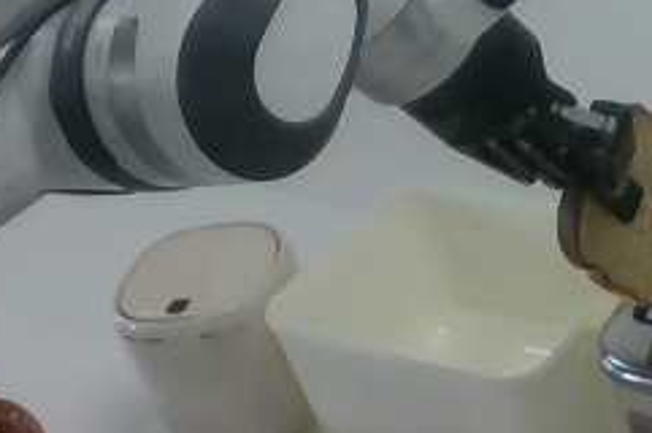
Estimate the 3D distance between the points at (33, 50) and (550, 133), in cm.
26.6
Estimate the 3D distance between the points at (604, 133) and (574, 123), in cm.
1.8
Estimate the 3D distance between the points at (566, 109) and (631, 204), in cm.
9.7
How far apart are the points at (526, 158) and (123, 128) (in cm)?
26.1
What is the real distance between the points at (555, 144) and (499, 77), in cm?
6.8
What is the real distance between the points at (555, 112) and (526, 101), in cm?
2.3
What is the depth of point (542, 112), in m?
0.84
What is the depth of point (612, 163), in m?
0.86
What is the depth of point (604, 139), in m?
0.84
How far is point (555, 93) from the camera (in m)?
0.85
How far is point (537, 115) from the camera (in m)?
0.85
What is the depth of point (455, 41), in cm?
79.0
